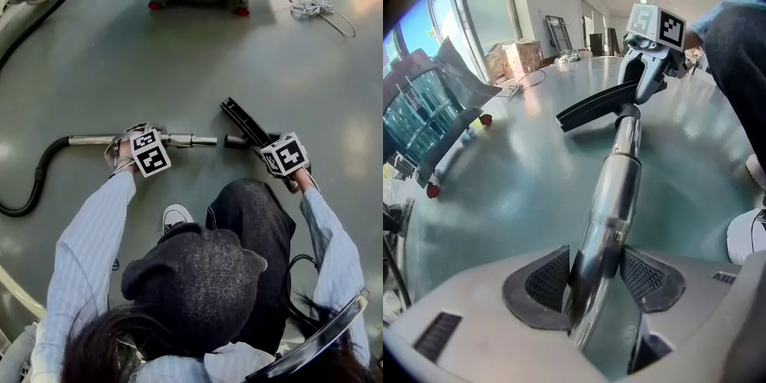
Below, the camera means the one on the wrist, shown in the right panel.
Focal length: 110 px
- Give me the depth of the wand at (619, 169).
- Around 0.10 meters
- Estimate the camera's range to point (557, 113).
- Around 0.29 meters
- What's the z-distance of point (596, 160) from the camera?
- Around 0.19 meters
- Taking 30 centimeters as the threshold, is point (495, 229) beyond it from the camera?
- Nope
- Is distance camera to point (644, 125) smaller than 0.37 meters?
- Yep
